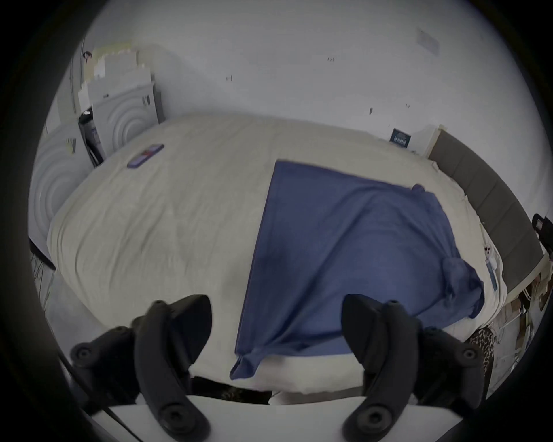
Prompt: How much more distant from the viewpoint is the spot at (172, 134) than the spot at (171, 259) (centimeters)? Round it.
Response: 38

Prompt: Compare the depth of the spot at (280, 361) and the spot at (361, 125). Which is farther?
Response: spot at (361, 125)

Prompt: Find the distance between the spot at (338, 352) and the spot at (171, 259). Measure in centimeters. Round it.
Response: 30

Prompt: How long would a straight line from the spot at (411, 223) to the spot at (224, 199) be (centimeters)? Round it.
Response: 49

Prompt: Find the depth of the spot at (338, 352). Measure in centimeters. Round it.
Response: 17

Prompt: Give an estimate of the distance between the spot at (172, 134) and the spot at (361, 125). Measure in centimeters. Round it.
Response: 118

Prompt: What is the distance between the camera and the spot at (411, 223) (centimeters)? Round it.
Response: 35

